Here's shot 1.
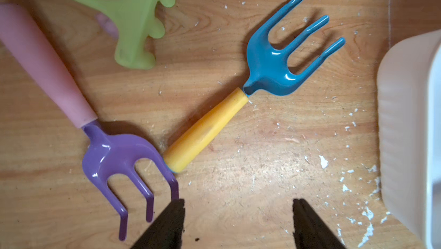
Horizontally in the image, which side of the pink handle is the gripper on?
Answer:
right
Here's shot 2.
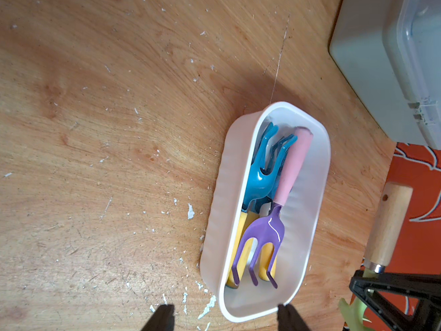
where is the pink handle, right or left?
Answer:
right
